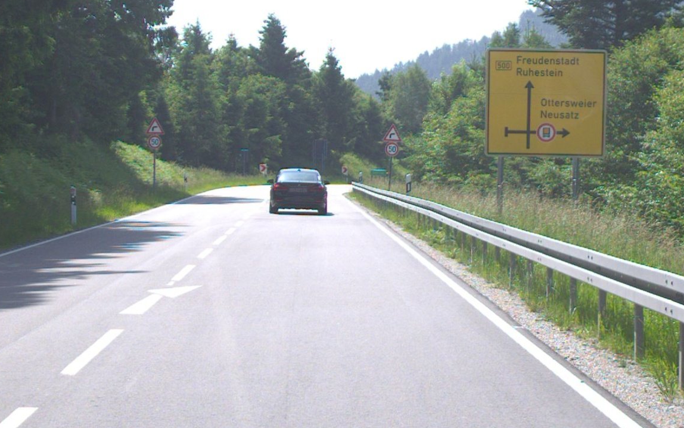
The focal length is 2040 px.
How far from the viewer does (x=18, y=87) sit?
5092cm

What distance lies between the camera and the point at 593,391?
13.6 metres

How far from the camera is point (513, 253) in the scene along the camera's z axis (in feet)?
91.9

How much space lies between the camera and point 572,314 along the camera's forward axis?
19993 mm

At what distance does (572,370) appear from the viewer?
15.2m

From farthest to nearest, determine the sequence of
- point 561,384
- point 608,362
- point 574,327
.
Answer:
1. point 574,327
2. point 608,362
3. point 561,384

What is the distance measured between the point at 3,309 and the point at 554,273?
19.3 ft

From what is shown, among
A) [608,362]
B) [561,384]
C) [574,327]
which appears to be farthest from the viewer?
[574,327]

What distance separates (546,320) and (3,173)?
113 feet

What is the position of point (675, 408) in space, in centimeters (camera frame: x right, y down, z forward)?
(213, 123, 1302)

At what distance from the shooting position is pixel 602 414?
12.6 m

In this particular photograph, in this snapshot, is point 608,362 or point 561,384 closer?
point 561,384

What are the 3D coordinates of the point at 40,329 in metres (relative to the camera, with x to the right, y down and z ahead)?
(-2.73, 1.03, 18.45)

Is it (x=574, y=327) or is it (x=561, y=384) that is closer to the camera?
(x=561, y=384)

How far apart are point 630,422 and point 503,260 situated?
58.8ft

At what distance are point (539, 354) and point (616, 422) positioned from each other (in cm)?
411

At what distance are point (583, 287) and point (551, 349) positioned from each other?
15.1 feet

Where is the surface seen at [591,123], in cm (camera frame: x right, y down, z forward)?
(466, -167, 3818)

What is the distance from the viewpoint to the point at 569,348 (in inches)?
677

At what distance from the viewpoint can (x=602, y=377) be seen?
14.7 metres

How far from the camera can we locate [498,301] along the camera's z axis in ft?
73.9

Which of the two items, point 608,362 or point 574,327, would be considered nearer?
point 608,362

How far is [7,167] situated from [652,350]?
134ft
